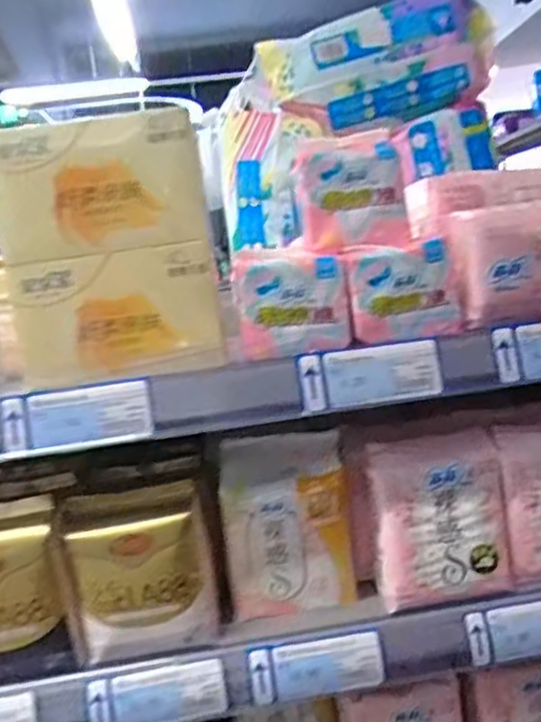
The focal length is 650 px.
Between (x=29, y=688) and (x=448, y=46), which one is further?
(x=448, y=46)

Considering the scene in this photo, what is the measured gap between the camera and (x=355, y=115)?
0.818 metres

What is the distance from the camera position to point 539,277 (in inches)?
17.32

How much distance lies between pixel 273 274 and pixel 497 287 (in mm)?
150

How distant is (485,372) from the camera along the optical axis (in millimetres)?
439

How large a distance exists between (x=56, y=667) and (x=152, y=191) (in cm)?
33.1

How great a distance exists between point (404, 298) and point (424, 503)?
0.150 metres

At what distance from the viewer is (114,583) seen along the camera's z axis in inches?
17.21

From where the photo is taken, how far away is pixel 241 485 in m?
0.479

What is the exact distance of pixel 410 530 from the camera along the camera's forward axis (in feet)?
1.531

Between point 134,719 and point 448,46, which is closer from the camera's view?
point 134,719

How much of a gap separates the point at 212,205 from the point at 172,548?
0.658 metres

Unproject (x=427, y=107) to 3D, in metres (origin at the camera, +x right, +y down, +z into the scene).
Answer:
(0.194, -0.313, 0.818)

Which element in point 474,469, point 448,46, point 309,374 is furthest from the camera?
point 448,46

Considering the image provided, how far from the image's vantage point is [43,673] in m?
0.448

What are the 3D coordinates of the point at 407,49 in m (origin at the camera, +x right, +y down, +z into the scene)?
(0.166, -0.376, 0.801)

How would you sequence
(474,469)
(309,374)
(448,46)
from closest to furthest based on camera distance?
1. (309,374)
2. (474,469)
3. (448,46)

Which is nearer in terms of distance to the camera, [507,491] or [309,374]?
[309,374]

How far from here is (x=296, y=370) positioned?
1.409ft

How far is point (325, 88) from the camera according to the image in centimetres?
81.2

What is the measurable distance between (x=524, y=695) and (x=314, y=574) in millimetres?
234

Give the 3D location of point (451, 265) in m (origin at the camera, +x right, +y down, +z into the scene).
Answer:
(0.122, -0.064, 0.442)

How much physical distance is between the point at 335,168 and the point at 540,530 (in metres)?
0.301
